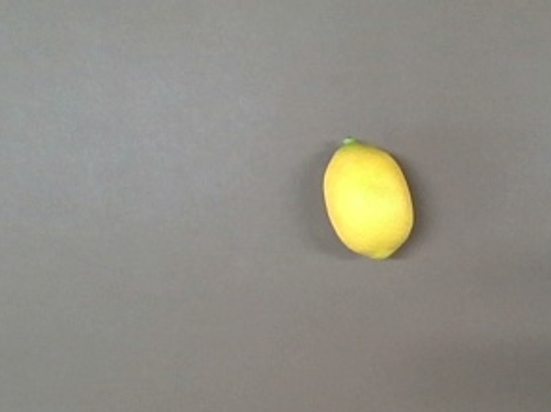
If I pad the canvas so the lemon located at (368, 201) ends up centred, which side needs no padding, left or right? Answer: left
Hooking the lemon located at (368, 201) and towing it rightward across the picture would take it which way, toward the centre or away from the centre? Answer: away from the centre
